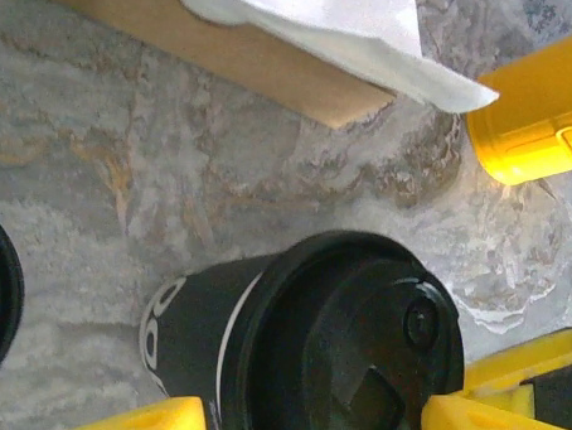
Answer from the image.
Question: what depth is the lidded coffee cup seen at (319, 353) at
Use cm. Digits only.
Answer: 12.5

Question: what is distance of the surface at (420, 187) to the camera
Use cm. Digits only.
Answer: 33.7

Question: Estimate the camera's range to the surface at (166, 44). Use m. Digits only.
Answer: 0.247

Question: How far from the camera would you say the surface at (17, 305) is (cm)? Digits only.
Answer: 15.7

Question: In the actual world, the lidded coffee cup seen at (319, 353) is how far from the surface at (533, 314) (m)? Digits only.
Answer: 0.320

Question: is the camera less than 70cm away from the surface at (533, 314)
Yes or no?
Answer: Yes.

